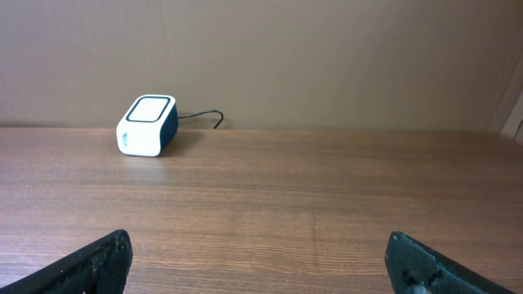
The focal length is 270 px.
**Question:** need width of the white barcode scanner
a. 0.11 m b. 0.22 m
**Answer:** a. 0.11 m

